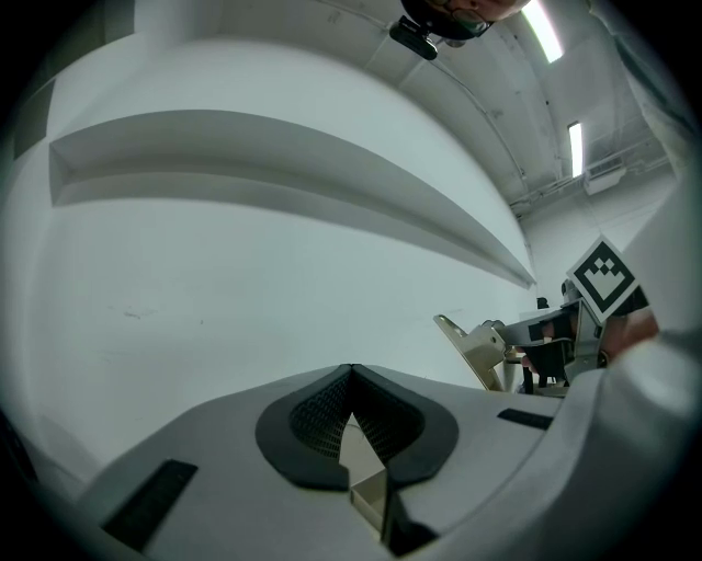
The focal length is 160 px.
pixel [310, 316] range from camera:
38.7cm
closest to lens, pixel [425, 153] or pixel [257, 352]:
pixel [257, 352]
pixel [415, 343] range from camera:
52.4cm
